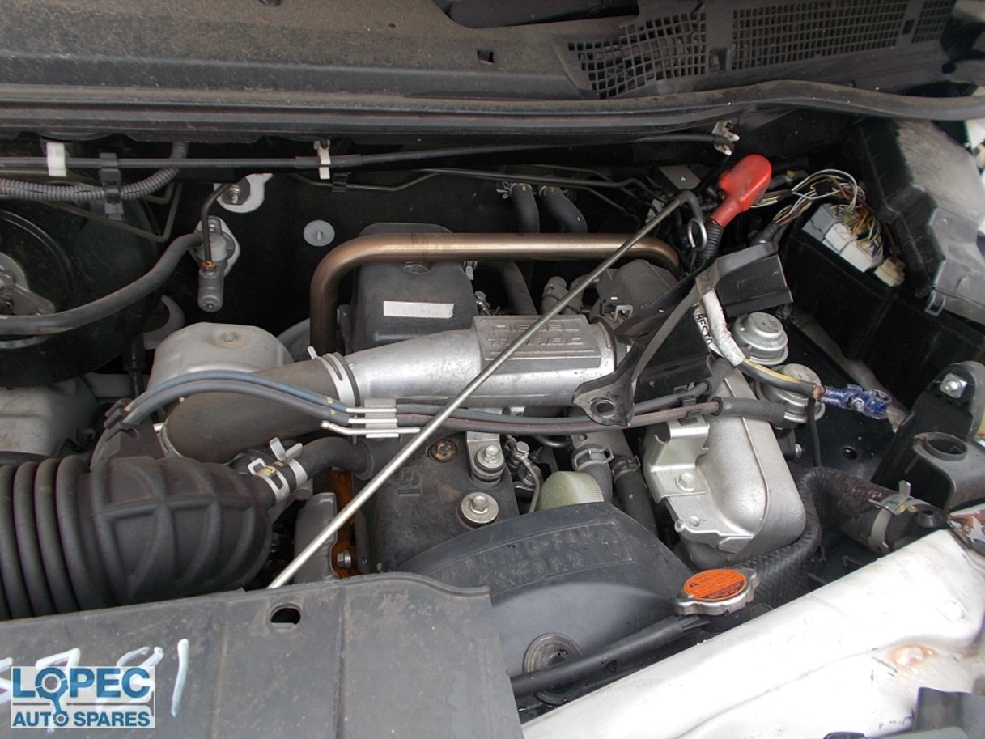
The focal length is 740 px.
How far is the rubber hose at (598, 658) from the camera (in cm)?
53.8
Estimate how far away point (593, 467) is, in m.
0.705
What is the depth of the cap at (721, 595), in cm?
57.0
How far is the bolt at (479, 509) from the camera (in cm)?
68.2
